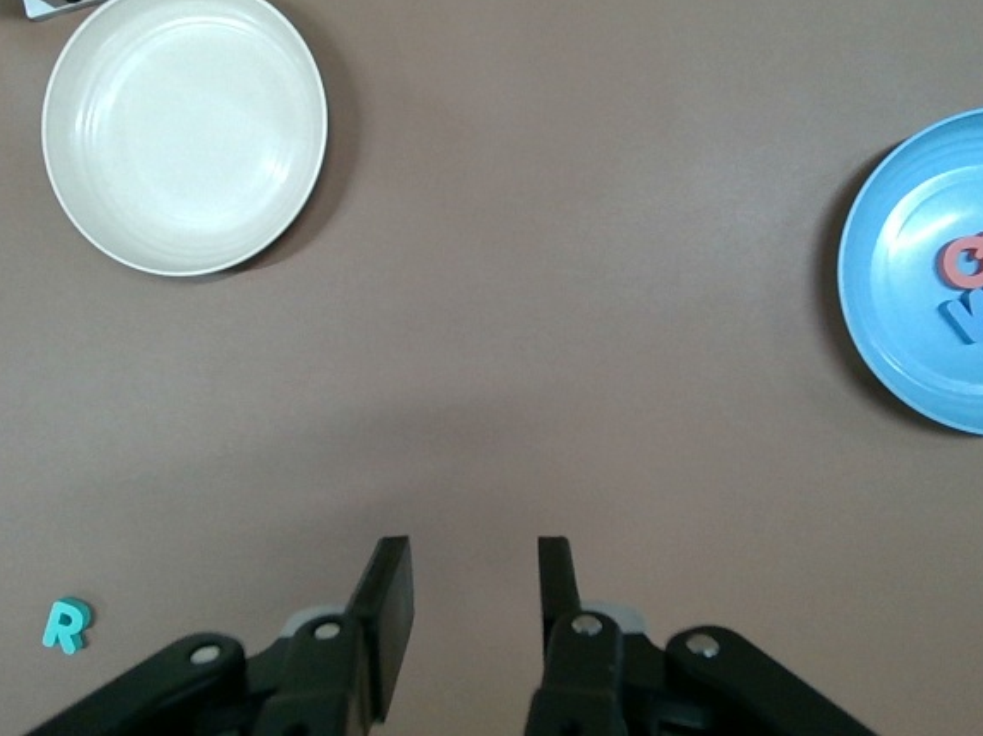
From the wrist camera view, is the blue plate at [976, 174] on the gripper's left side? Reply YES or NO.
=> NO
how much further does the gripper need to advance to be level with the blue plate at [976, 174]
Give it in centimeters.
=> Around 26.0 centimeters forward.
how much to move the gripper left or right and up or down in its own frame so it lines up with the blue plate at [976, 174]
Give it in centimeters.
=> You'd move 30.1 centimeters right and 12.6 centimeters up.
